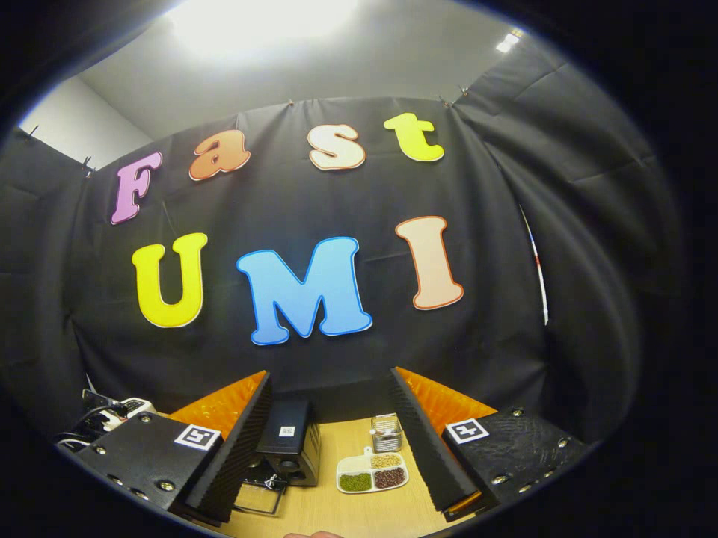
camera range to the small jar at (385, 432):
46.8 cm
depth at the spot at pixel (499, 347):
66.4 cm
the spot at pixel (415, 315) camera distance:
67.0 cm
camera depth of the spot at pixel (412, 269):
68.1 cm
direct distance the small jar at (385, 432)–the spot at pixel (499, 347):
47.8 cm
estimated 3D distance, the spot at pixel (333, 119) to the spot at pixel (346, 270):
62.5 cm
the spot at pixel (346, 270) range from camera:
65.4 cm
